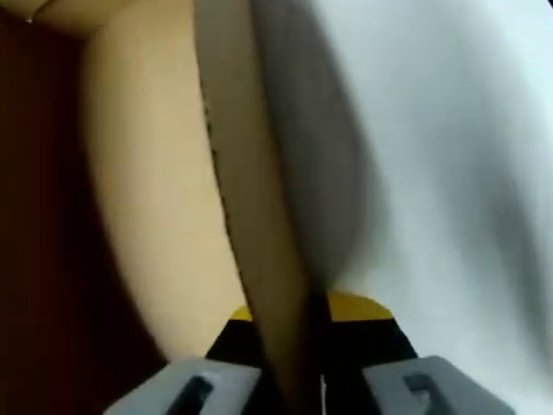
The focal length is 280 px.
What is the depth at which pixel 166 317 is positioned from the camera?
152mm

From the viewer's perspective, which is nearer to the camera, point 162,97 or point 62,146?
point 162,97

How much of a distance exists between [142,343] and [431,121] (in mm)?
215

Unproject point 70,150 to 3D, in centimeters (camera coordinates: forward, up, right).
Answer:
(15.8, 3.3, -14.7)

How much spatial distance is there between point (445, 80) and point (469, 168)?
4.4 cm

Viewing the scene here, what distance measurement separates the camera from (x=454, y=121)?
0.11 meters

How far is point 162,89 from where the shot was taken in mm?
135

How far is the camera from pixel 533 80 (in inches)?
3.68

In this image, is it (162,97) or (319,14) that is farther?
(162,97)

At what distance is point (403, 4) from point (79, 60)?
0.22 metres

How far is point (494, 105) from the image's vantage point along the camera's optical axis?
0.335 ft

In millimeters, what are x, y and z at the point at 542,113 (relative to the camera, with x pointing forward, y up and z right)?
(95, 45, 144)

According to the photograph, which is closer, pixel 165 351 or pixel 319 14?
pixel 319 14

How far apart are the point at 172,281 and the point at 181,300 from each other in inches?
0.46

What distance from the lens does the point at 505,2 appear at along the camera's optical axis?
0.09 metres

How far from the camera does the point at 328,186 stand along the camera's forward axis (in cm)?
12.4

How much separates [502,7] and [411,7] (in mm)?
64

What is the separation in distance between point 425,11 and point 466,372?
8.08 inches

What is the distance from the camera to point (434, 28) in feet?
0.34

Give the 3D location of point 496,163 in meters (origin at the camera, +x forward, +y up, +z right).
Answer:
(0.105, 0.017, 0.106)

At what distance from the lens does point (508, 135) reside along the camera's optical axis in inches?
4.02
